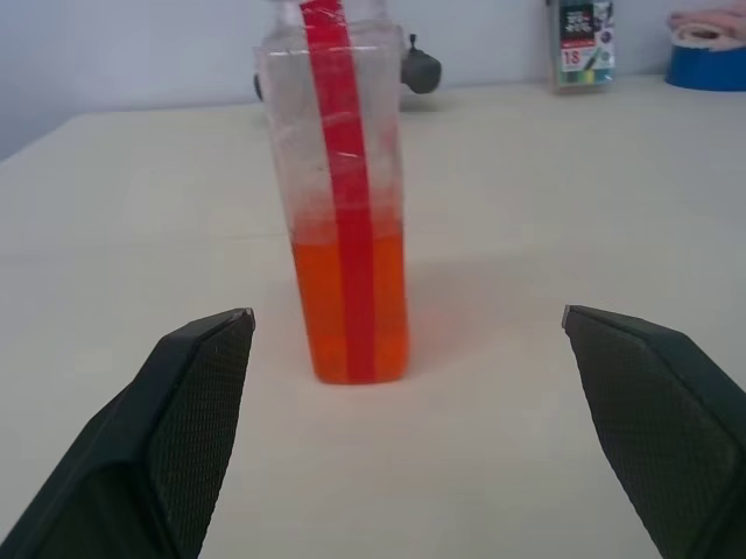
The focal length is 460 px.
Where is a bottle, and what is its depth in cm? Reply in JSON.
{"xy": [330, 57], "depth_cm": 13.2}
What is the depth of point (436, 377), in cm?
19.1
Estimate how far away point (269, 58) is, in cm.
13.3
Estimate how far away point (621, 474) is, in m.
0.081
